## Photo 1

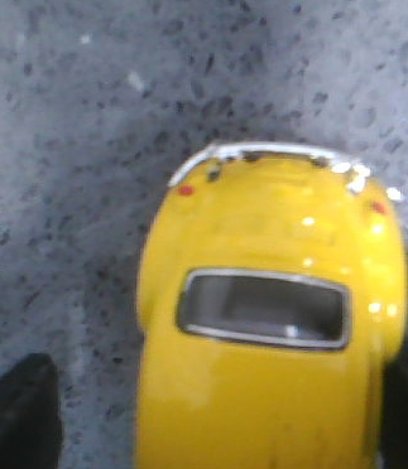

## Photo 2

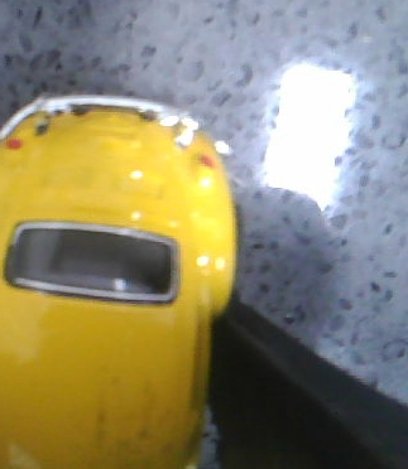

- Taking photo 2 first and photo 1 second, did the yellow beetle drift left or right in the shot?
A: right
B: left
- A
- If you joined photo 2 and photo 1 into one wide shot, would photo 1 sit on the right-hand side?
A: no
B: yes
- A
